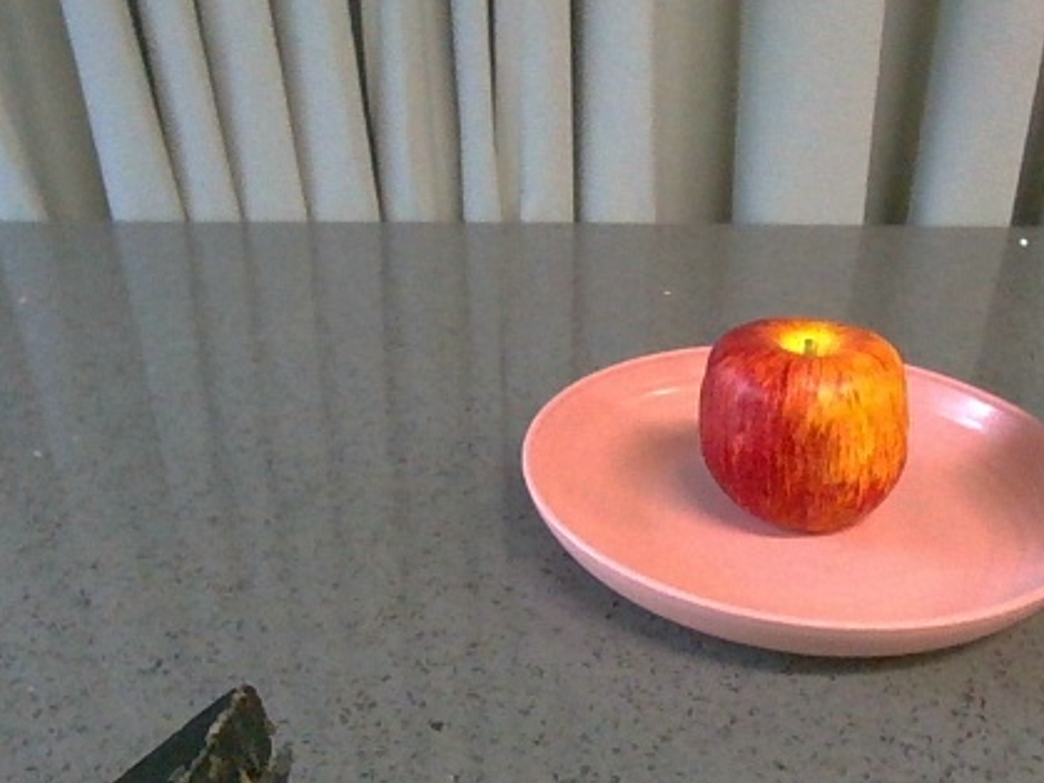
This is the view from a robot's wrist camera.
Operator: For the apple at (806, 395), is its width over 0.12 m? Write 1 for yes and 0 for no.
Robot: 0
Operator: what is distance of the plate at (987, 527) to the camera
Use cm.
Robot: Estimated at 34 cm.
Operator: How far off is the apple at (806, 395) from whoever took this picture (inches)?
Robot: Roughly 12 in from the viewpoint.
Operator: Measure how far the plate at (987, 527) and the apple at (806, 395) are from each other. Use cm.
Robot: Roughly 9 cm in a straight line.
